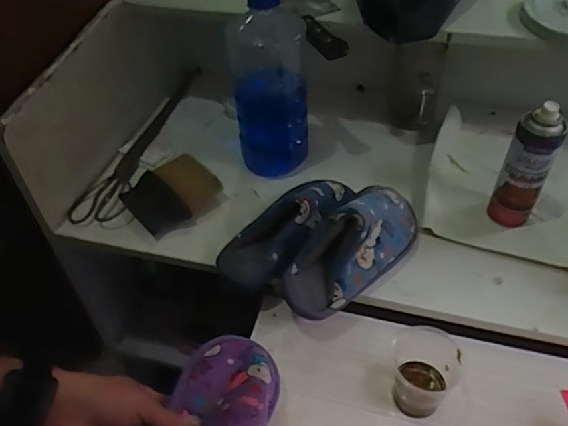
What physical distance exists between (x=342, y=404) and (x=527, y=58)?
574mm

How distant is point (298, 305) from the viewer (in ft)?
1.832

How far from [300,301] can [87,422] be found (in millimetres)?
251

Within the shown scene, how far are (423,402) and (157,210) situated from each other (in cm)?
41.5

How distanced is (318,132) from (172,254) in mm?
321

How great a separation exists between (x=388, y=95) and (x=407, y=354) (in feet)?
1.484

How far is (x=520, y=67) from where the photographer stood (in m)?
0.767

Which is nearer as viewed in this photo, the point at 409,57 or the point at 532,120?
the point at 532,120

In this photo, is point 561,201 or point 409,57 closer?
point 561,201

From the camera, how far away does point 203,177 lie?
0.691m

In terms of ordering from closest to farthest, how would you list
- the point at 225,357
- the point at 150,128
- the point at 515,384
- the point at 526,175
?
the point at 225,357 → the point at 515,384 → the point at 526,175 → the point at 150,128

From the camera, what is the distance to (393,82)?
80.1 cm

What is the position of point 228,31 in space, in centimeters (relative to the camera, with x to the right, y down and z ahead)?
(-7.2, -23.7, 64.2)

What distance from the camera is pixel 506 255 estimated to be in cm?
62.1

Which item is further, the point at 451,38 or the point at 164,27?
the point at 164,27

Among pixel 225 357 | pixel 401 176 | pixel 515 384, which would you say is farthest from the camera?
pixel 401 176

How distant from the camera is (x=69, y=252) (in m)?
0.681

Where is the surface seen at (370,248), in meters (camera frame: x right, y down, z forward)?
(0.100, 0.040, 0.571)

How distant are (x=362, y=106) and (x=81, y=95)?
47.6 centimetres

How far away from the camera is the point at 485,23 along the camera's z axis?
2.229 feet

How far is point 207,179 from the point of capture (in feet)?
2.269

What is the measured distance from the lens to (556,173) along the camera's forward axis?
704 mm

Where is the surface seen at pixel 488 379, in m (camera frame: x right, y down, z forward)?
(0.220, 0.179, 0.535)
